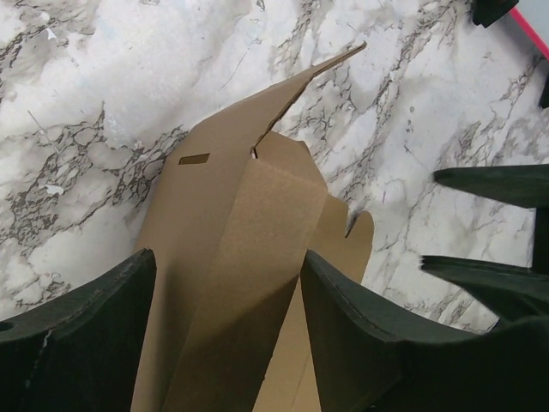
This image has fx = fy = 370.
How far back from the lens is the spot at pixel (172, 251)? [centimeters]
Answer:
15.2 centimeters
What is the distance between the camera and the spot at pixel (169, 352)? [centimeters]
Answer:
12.3 centimeters
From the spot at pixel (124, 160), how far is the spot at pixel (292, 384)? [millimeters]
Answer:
212 millimeters
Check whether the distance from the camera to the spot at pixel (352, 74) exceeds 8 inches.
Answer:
yes
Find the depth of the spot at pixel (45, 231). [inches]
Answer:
7.9 inches
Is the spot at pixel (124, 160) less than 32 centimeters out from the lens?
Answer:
yes
